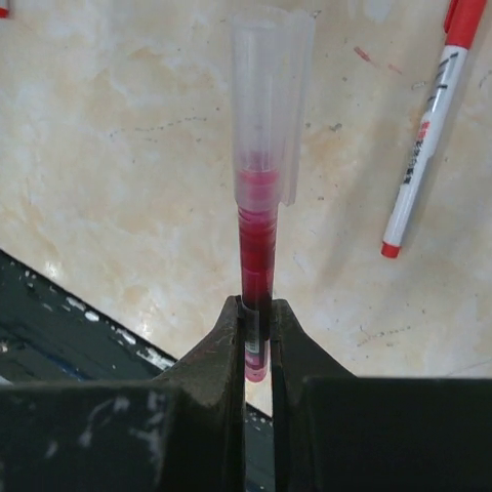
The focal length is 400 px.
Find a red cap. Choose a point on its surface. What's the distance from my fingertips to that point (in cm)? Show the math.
Where the fingertips would meet: pixel (264, 303), depth ≈ 14.9 cm
Red cap: pixel (462, 23), depth ≈ 16.6 cm
Forward = object depth - fingertip depth = 16.6 - 14.9 = 1.7 cm
Right of the fingertips ≈ 8.2 cm
Down from the fingertips ≈ -11.5 cm
Total distance = √(forward² + right² + down²) = √(1.7² + 8.2² + (-11.5)²) = 14.2 cm
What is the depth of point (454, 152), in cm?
19.0
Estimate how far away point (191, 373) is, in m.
0.081
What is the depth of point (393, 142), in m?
0.197
